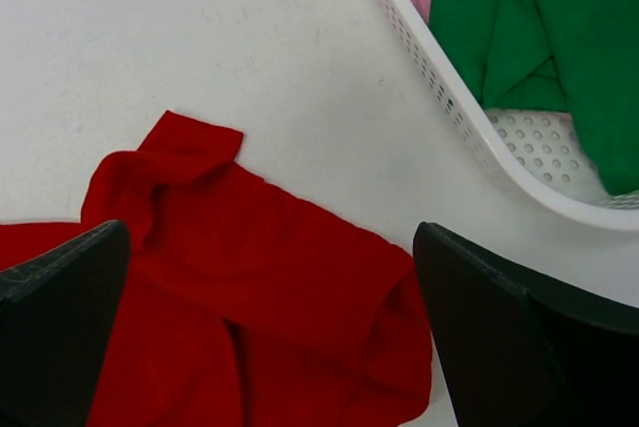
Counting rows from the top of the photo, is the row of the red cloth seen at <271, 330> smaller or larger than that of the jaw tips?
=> larger
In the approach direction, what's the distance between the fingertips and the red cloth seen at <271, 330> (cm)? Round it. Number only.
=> 3
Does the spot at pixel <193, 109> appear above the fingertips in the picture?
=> yes
